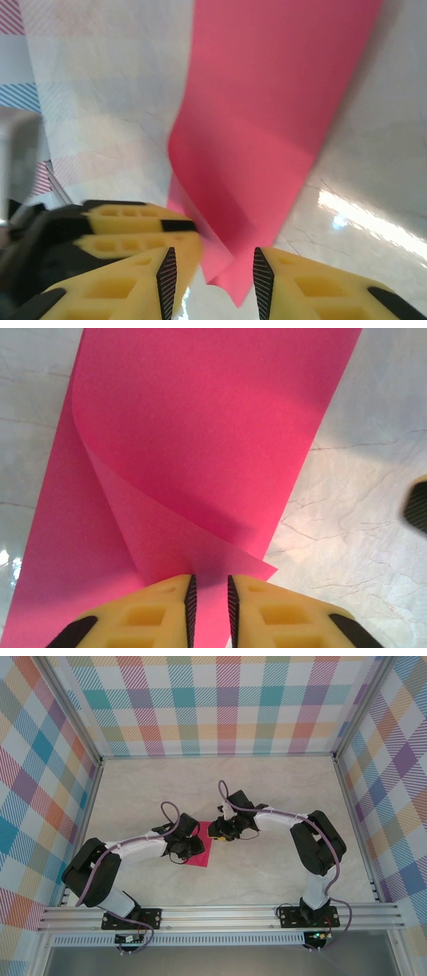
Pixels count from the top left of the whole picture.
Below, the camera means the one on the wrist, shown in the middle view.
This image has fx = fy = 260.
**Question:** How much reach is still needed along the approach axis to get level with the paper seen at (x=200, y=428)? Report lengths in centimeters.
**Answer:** 2.7

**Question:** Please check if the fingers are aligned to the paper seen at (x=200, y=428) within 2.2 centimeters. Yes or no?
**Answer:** no

